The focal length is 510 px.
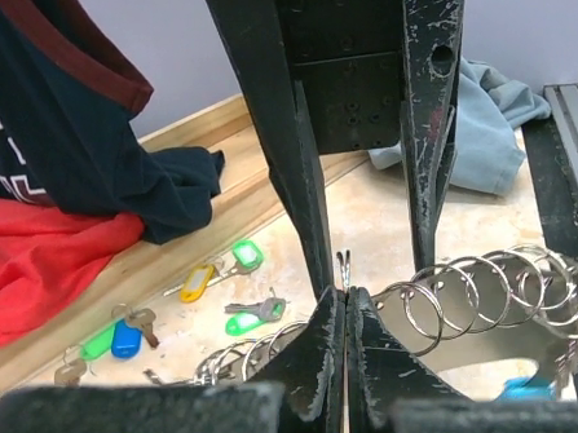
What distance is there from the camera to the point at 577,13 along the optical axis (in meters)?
0.605

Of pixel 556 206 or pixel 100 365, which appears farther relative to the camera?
pixel 556 206

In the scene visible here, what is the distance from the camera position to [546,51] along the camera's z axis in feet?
2.104

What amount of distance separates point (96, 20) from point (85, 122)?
0.528 meters

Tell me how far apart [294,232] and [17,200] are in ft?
0.845

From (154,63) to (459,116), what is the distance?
497 mm

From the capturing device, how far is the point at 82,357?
429 millimetres

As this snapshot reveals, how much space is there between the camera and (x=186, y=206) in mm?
429

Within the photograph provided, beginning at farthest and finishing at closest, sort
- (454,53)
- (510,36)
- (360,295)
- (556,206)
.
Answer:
(510,36), (556,206), (454,53), (360,295)

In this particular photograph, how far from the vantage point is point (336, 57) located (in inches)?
7.36

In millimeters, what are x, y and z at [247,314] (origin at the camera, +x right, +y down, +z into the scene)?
(-34, 83, 428)

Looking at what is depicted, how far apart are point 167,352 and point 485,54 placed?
0.551m

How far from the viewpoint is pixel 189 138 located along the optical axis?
0.697m

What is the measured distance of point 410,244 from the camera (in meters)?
0.457

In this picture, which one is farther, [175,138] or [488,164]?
[175,138]

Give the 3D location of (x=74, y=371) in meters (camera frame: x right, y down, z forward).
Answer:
(-0.171, 0.125, 0.419)

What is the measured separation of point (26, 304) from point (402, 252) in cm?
30.5

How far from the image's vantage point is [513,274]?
0.145 metres

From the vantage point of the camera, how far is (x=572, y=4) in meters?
0.602

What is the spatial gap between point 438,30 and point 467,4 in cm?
56.1

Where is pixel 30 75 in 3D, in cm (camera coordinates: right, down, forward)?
(-16.5, -9.0, 34.5)

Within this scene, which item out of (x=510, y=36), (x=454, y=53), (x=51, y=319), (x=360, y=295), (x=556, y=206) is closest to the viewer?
(x=360, y=295)

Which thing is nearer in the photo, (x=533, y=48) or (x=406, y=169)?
(x=406, y=169)
